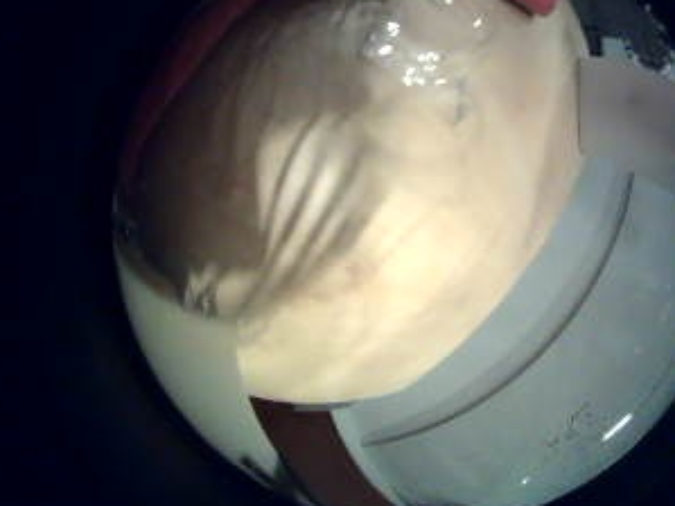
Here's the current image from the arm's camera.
1. Range to the spot at pixel (407, 125) in cm?
about 5.0 cm
2. The spot at pixel (450, 84) — depth in cm?
about 3.7 cm
3. how far away is the spot at pixel (303, 315) from the camera in this shot
Measure in cm.
about 10.4 cm
4. If I'm looking through this camera, how far away is the spot at pixel (520, 161) in cm?
about 5.5 cm
5. How long would a straight line from the spot at pixel (500, 77) to the spot at pixel (500, 134) be in cm?
about 3.5 cm
